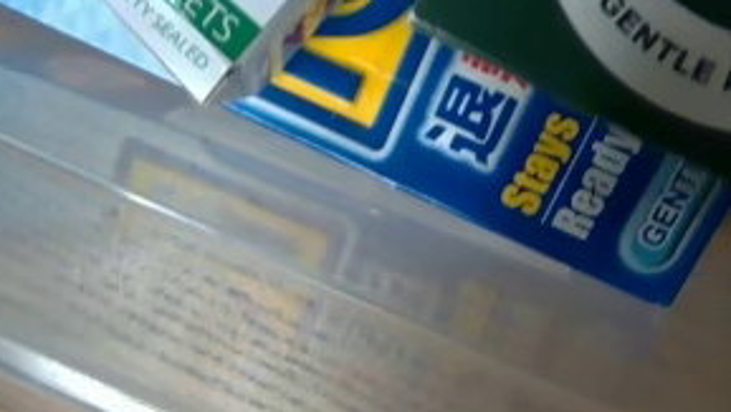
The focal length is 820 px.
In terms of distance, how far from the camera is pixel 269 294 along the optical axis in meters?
0.17

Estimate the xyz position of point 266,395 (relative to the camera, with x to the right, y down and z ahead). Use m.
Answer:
(-0.022, 0.042, 0.181)

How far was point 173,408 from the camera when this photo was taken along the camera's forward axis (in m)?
0.18

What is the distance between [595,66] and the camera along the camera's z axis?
10.0 centimetres

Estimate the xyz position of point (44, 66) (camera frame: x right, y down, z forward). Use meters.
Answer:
(-0.067, -0.029, 0.172)

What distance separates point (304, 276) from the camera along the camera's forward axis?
0.17m

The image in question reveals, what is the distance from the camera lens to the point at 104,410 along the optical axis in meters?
0.19

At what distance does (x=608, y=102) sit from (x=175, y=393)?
4.86 inches

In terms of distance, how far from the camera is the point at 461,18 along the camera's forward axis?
100mm

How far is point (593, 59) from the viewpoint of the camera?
0.326 feet

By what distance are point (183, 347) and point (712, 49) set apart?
12.7 cm

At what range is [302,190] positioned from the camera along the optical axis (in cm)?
16.8

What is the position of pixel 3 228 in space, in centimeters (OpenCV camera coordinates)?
(-8.1, 0.5, 18.2)

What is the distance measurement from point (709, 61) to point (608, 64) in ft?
0.04

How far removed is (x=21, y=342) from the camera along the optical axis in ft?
0.62
